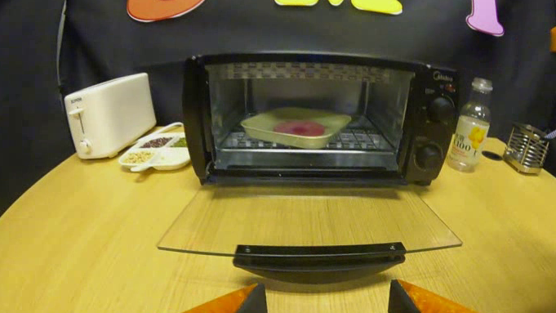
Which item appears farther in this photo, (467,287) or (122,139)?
(122,139)

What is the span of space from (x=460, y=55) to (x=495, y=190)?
0.499m

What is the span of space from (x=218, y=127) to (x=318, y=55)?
167 millimetres

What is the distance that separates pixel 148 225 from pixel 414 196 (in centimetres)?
35.8

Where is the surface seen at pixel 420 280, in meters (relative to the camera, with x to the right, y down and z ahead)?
(0.127, 0.131, 0.188)

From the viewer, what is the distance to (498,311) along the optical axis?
0.419 ft

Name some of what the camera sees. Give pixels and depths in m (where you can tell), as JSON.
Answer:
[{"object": "clear bottle", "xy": [471, 125]}, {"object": "white toaster", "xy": [108, 114]}, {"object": "divided snack plate", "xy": [155, 151], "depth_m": 0.457}, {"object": "black electric oven", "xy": [319, 120], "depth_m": 0.429}]

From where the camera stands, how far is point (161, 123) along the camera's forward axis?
694 mm

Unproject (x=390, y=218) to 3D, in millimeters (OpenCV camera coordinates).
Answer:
(133, 84, 282)

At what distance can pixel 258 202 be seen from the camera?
0.331 meters

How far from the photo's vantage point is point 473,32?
1.713 ft

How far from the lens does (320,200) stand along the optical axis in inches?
12.96

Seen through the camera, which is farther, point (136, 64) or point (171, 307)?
point (136, 64)

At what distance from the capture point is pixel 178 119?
2.259 ft

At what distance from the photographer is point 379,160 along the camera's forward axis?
338 millimetres

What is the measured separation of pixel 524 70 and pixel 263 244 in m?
0.949

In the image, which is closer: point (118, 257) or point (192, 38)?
point (118, 257)

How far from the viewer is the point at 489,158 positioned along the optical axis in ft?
1.408
